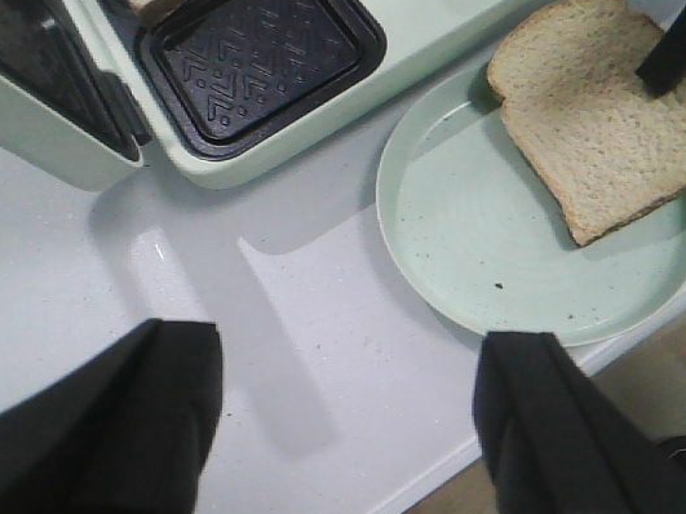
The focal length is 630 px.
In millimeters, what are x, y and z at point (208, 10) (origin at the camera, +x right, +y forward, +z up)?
(-87, 407, 160)

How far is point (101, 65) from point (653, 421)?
102.1cm

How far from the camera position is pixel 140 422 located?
0.09 meters

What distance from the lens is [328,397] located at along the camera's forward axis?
36.3cm

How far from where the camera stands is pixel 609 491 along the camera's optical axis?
7.6 centimetres

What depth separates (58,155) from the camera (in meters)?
0.28

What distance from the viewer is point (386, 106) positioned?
0.42 m

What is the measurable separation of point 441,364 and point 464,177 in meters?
0.12

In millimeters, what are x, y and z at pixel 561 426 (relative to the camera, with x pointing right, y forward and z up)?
(29, 87, -23)

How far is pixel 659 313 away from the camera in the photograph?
34.3 cm

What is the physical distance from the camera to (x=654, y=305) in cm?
33.5

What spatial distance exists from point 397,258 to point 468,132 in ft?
0.34

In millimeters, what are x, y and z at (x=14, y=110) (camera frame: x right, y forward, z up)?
(-129, 251, 58)

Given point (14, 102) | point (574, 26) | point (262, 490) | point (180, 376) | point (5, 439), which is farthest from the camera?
point (574, 26)

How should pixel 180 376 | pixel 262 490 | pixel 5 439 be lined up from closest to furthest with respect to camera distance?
pixel 5 439
pixel 180 376
pixel 262 490

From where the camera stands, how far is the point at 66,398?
0.08m

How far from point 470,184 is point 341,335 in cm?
12.2

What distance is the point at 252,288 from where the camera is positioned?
0.39 metres

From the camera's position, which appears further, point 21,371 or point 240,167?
point 21,371

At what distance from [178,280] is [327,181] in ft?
0.37

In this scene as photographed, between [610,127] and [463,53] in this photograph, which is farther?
[463,53]

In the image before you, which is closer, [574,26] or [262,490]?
[262,490]

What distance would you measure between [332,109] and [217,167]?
2.92 inches
